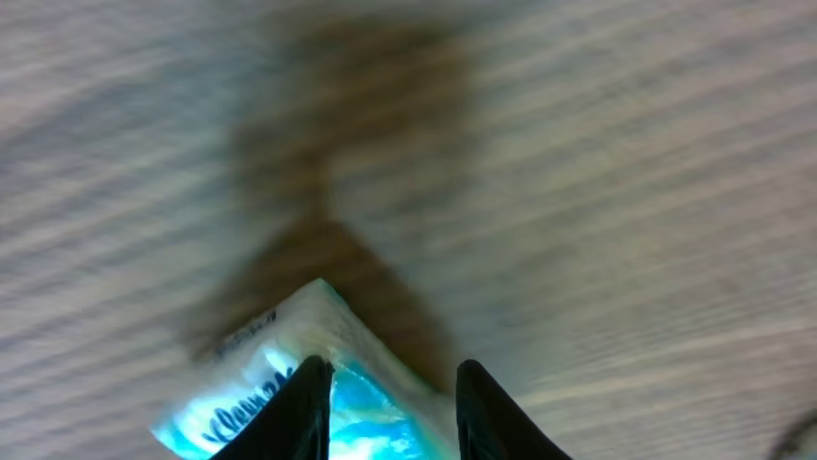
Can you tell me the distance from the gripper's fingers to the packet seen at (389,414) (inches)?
Looks like 0.8 inches.
